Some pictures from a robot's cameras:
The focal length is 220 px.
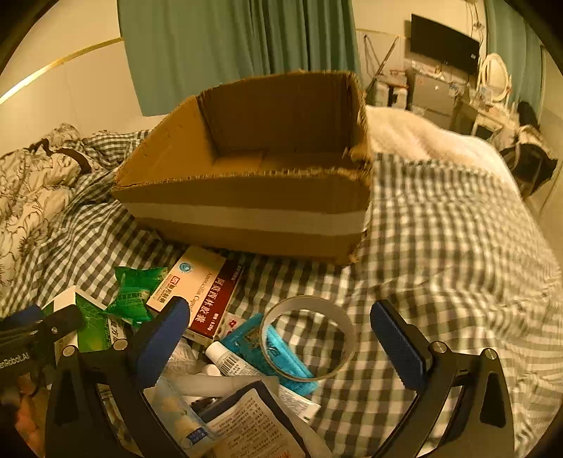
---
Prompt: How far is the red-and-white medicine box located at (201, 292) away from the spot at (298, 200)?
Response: Approx. 13.2 cm.

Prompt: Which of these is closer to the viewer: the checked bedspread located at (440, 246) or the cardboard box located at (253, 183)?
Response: The cardboard box.

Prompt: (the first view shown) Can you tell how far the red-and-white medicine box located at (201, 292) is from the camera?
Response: Approx. 20.0 cm.

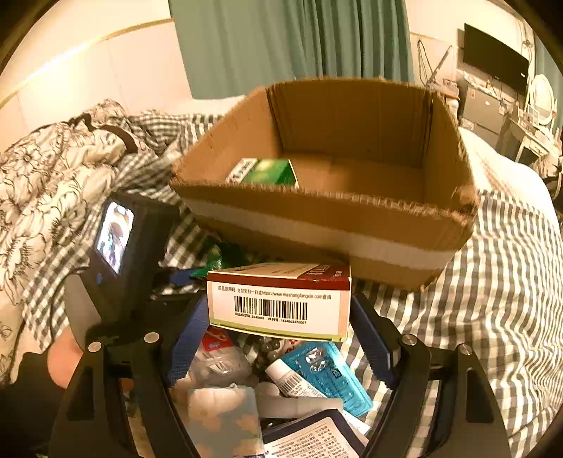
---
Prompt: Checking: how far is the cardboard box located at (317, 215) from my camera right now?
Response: Approx. 14.7 cm.

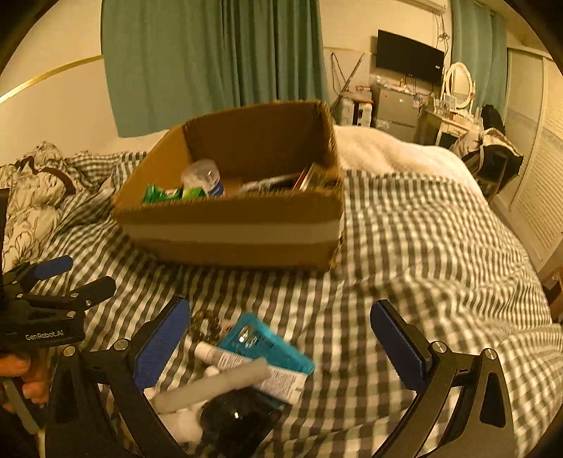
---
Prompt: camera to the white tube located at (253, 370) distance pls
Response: Approx. 16.3 cm.

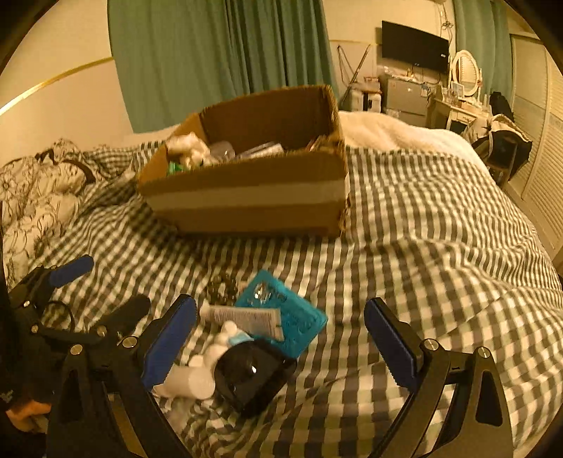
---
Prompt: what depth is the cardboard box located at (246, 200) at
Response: Approx. 24.2 cm.

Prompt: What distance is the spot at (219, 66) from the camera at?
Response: Approx. 144.1 cm.

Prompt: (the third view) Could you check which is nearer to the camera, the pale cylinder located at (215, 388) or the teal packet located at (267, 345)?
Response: The pale cylinder.

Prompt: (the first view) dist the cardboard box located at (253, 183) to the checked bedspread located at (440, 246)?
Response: Approx. 20.2 cm.

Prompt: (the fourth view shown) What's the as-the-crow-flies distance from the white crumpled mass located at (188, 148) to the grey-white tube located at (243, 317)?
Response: Approx. 25.9 cm.

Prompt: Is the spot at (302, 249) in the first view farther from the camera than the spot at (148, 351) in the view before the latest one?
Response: Yes.

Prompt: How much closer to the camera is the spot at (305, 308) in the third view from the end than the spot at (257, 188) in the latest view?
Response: 13.4 cm.

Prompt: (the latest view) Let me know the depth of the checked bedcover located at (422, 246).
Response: Approx. 19.5 cm.

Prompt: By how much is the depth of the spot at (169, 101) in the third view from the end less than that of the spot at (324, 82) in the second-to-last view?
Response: 98.9 cm.

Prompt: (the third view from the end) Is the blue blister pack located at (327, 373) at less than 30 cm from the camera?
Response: Yes.

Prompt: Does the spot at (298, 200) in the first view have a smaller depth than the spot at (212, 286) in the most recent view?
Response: Yes.

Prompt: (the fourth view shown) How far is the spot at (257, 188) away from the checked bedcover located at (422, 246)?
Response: Approx. 18.8 cm.

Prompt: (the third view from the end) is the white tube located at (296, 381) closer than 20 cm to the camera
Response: Yes.

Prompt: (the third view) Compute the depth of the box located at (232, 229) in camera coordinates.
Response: Approx. 20.6 cm.

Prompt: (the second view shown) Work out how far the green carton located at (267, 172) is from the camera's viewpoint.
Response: Approx. 25.3 cm.

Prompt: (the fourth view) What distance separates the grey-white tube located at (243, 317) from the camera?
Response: Approx. 20.6 cm.

